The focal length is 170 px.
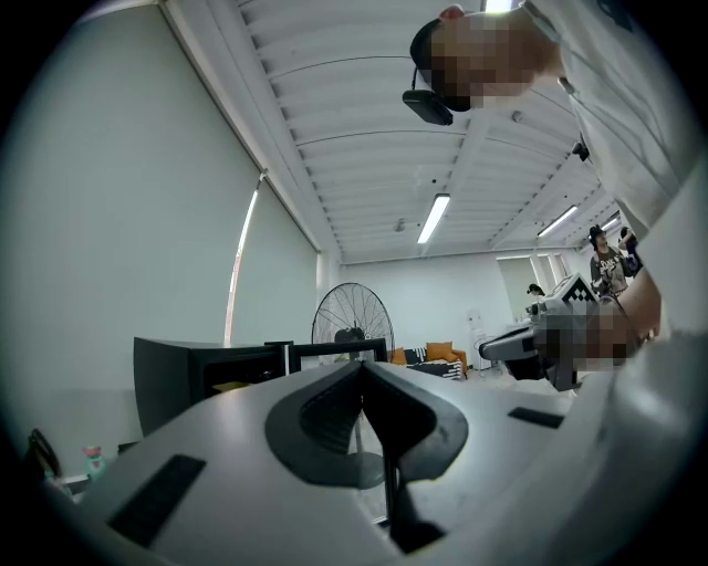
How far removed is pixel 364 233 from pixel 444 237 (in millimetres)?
1802

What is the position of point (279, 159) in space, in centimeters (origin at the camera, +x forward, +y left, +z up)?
(136.3, 77.9, 122.3)

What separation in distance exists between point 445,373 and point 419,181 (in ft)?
10.22

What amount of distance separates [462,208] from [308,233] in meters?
2.69

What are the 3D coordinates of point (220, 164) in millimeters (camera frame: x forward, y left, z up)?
(847, 979, 845)

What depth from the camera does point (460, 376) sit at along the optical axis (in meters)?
2.46

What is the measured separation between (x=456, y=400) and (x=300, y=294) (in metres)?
2.24

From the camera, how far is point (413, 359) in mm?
3153

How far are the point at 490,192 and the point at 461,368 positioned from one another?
3073mm

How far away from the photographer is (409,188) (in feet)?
7.01

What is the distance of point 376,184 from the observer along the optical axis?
2058 mm

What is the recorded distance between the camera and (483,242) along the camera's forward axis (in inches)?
143.66

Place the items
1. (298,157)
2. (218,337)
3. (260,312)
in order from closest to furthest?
(218,337)
(260,312)
(298,157)

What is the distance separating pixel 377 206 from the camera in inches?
97.02

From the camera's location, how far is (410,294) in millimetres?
3555

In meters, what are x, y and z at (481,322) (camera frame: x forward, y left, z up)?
(3.184, -2.797, -0.919)

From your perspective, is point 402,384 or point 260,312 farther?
point 260,312

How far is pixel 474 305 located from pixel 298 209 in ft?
12.95

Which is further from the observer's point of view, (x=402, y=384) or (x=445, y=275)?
(x=445, y=275)

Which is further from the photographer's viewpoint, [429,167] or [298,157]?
[429,167]

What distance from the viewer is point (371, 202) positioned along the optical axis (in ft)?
7.85

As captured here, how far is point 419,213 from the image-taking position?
2646 millimetres

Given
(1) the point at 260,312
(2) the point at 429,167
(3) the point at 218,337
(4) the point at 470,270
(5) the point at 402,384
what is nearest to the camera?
(5) the point at 402,384
